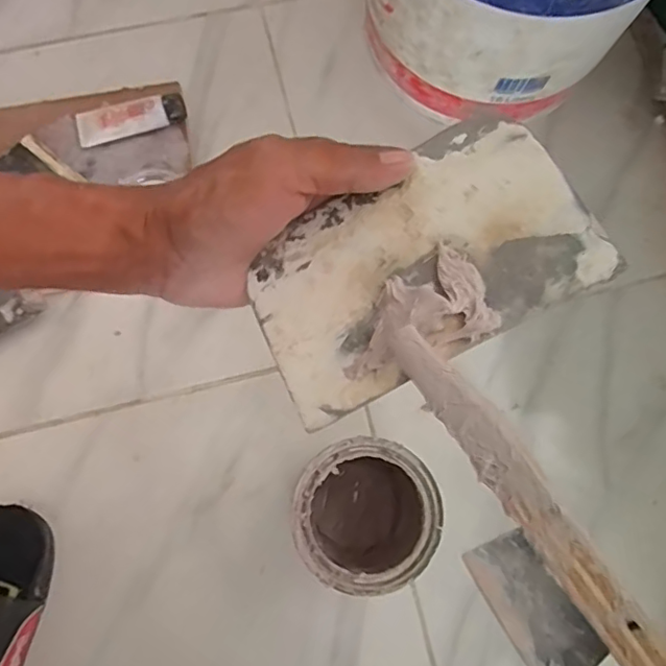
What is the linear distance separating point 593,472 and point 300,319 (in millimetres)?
396

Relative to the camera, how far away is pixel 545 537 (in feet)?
0.726

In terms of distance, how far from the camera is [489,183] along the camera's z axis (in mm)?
249

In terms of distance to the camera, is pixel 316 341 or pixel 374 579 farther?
pixel 374 579

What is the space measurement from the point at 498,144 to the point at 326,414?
5.49 inches

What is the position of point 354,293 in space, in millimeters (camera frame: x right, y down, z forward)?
(10, -18, 259)

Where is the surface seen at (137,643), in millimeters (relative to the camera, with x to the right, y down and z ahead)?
(-168, 266, 496)

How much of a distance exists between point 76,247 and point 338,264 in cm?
11.2

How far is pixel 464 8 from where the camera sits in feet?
1.495

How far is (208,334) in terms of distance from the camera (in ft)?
1.813

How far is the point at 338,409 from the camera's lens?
25.0 cm

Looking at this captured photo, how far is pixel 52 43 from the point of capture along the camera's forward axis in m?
0.611

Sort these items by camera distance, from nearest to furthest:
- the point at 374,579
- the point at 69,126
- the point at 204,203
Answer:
the point at 204,203 < the point at 374,579 < the point at 69,126

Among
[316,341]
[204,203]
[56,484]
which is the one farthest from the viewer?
[56,484]

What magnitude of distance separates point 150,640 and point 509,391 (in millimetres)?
389

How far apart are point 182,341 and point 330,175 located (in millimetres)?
345

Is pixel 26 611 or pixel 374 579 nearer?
pixel 374 579

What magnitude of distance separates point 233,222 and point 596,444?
1.456 feet

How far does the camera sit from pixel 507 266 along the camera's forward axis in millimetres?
238

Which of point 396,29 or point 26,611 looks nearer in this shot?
point 26,611

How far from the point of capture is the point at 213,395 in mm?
545

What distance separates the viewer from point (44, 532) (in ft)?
1.607

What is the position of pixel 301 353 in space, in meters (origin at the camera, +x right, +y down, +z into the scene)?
(-0.014, 0.009, 0.262)
